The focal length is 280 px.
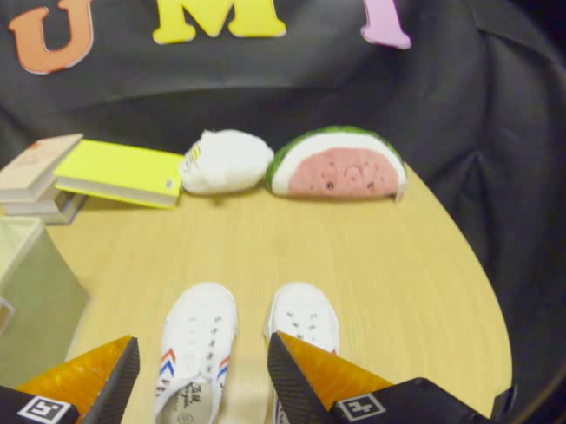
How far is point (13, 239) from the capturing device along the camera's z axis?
23.7 centimetres

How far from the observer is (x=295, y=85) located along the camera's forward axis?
26.98 inches

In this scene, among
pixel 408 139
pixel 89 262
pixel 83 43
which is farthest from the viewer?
pixel 408 139

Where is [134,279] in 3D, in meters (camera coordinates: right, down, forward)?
(-0.213, 0.115, 0.357)

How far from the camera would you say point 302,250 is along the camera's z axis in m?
0.441

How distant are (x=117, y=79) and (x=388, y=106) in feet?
2.567

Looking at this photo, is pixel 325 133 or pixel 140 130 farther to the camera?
pixel 140 130

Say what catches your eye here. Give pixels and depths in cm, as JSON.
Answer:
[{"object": "yellow book", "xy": [121, 173], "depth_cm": 47.6}, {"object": "table", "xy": [378, 270], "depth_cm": 40.9}, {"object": "white plush", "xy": [226, 160], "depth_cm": 51.6}, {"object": "watermelon-slice cushion", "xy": [338, 164], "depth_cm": 51.7}]

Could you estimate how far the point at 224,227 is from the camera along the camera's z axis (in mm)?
476

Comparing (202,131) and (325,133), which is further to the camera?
(202,131)

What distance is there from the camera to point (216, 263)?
1.321ft

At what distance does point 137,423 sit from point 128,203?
49.1 centimetres

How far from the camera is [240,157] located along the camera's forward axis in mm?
526

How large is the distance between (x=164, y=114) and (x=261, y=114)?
26.8 centimetres

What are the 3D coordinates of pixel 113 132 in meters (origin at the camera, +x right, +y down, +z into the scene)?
(-0.476, -0.281, 0.677)

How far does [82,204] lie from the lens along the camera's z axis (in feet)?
1.692

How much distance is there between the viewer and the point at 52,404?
4.2 cm

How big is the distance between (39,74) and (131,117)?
374mm
